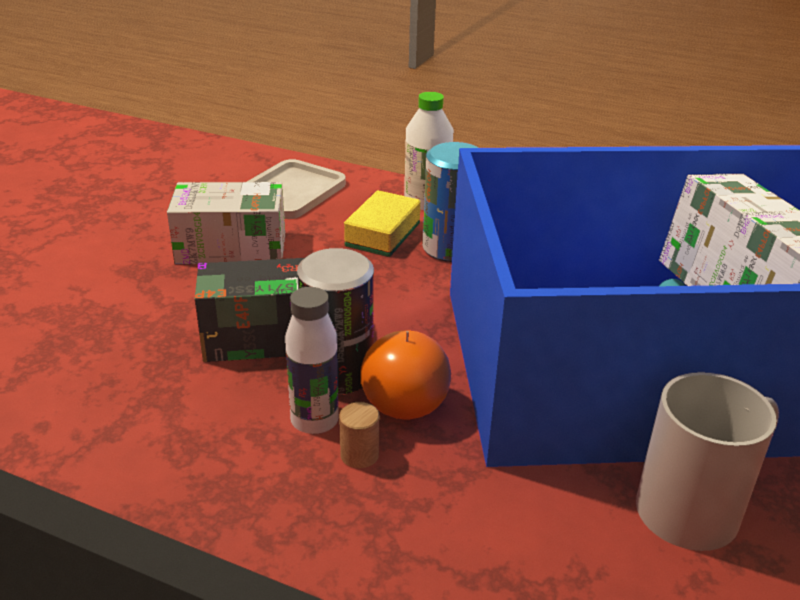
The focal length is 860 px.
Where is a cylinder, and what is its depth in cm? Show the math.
Position in the image: (359, 435)
Endpoints: (359, 402), (359, 467)
Span in pixels = 467 − 402 = 65 px
Physical span ≈ 5.3 cm
Distance from the camera = focal length × physical span ÷ span in pixels = 860 × 5.3 ÷ 65 = 70.1 cm
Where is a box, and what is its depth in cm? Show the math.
Position in the image: (226, 222)
Endpoints: (169, 223), (284, 220)
Span in pixels = √((284 − 169)² + (223 − 220)²) = 115 px
Physical span ≈ 12.5 cm
Distance from the camera = focal length × physical span ÷ span in pixels = 860 × 12.5 ÷ 115 = 93.5 cm
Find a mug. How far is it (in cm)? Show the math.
Position in the image: (698, 469)
Endpoints: (671, 542), (730, 378)
Span in pixels = √((730 − 671)² + (542 − 378)²) = 174 px
Physical span ≈ 13.2 cm
Distance from the camera = focal length × physical span ÷ span in pixels = 860 × 13.2 ÷ 174 = 65.2 cm
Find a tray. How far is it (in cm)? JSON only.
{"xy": [302, 185], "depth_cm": 113.1}
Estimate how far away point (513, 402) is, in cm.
67.6
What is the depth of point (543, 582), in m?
0.619
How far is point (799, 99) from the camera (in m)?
3.313
